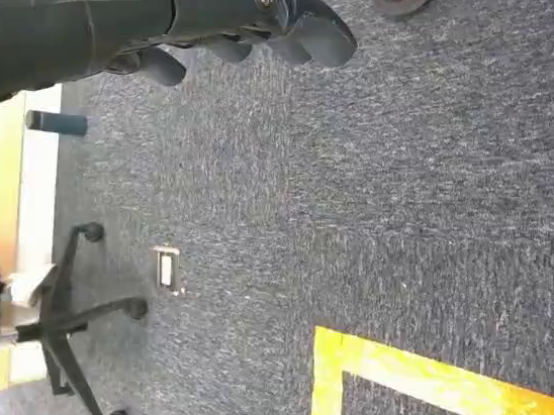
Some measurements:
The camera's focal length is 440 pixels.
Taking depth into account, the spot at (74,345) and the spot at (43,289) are 24 centimeters apart.
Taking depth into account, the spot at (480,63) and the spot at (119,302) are 103 centimeters apart.
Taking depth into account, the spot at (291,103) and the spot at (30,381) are 173 centimeters apart.
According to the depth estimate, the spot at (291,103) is 82 centimeters from the camera.
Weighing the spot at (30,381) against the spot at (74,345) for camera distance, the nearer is the spot at (74,345).
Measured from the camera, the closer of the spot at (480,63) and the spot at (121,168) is the spot at (480,63).
